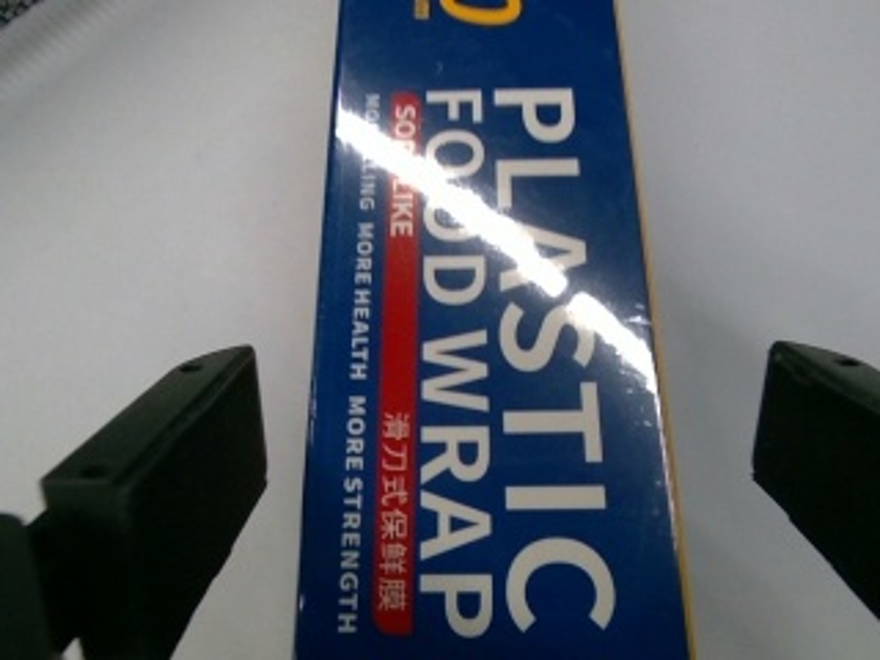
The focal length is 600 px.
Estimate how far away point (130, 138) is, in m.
0.168
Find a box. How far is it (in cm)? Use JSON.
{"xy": [493, 543], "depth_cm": 8.1}
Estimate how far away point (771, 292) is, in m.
0.151
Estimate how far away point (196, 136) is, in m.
0.168
